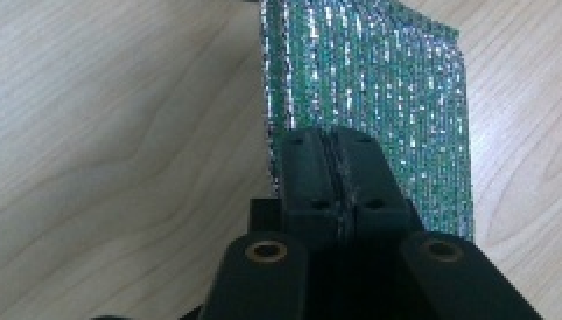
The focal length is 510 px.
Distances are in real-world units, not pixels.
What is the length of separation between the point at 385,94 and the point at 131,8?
9.3cm

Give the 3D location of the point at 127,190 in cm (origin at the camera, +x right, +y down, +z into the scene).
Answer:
(-5.2, 1.0, 17.2)

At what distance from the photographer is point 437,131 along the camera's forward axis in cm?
17.1

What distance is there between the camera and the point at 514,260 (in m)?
0.21

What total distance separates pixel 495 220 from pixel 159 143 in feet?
0.45

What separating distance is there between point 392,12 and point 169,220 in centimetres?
10.1

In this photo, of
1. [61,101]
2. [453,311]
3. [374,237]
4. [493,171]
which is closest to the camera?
[453,311]

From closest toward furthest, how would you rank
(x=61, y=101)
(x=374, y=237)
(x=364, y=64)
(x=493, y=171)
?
(x=374, y=237) < (x=364, y=64) < (x=61, y=101) < (x=493, y=171)

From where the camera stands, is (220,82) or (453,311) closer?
(453,311)

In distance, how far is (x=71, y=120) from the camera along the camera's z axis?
16.9cm

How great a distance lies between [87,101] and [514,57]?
17.1 cm

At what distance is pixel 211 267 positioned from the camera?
17.6cm

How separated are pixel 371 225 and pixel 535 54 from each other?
0.17 meters

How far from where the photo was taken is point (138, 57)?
17.6cm

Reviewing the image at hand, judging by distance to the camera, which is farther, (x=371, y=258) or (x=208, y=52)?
(x=208, y=52)

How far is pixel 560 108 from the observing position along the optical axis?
217 millimetres

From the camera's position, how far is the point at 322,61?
134 mm

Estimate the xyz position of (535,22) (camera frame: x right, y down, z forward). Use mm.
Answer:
(110, -59, 218)

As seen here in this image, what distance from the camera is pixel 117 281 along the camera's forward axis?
16.9cm

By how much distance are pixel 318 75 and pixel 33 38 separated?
10.1cm

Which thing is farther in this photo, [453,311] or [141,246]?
[141,246]

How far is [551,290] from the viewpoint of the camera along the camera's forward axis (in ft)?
0.69

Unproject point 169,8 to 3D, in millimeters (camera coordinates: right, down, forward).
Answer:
(-40, -54, 179)
